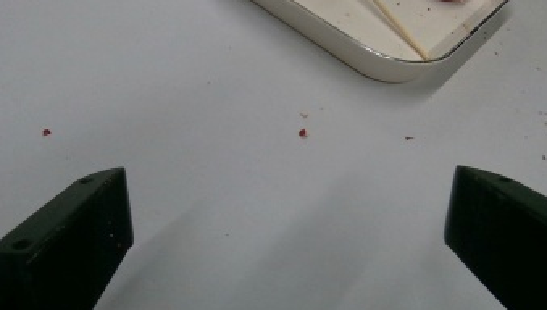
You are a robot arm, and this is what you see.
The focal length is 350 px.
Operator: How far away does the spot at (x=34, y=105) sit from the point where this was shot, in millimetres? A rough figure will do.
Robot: 134
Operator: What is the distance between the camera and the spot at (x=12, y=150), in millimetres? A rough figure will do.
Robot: 121
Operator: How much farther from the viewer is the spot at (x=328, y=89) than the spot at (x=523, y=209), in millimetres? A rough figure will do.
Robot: 94
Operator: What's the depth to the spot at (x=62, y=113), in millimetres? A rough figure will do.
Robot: 134
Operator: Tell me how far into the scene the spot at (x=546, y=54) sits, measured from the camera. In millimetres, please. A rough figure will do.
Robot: 209
